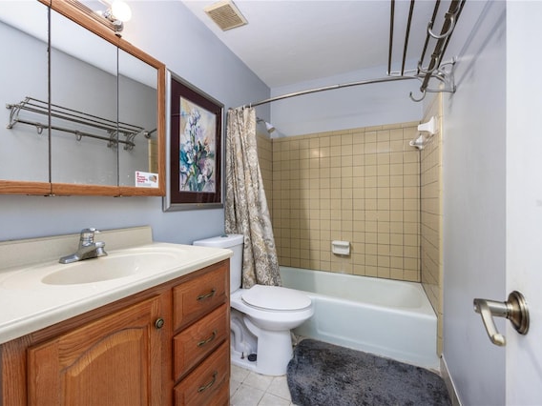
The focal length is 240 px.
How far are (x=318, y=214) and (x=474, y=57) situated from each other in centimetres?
177

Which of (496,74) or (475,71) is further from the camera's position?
(475,71)

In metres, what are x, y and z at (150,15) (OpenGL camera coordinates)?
(-0.68, 1.05, -1.34)

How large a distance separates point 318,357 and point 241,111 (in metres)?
1.94

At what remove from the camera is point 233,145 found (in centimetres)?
198

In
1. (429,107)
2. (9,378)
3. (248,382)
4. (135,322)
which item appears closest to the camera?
(9,378)

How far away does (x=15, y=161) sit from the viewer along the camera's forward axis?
2.68 feet

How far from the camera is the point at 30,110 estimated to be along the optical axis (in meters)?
0.85

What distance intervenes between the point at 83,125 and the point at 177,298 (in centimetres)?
84

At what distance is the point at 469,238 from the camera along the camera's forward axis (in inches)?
44.1

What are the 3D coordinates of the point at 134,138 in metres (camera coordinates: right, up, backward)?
(-0.70, 0.33, -1.22)

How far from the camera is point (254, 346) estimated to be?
1.74 m

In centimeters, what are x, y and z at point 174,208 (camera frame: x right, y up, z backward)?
(-60, -3, -149)

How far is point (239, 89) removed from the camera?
219 centimetres

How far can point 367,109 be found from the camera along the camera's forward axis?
7.91ft

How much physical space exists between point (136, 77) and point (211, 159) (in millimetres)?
708

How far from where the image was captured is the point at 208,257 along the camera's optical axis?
0.99 meters

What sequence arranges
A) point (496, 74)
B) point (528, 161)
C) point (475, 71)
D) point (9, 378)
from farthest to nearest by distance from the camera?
point (475, 71) → point (496, 74) → point (9, 378) → point (528, 161)

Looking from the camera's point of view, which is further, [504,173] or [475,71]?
[475,71]

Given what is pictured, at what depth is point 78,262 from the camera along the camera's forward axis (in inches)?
35.8

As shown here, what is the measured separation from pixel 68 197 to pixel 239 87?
168cm

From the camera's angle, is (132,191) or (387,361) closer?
(132,191)

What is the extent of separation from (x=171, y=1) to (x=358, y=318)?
2.44m
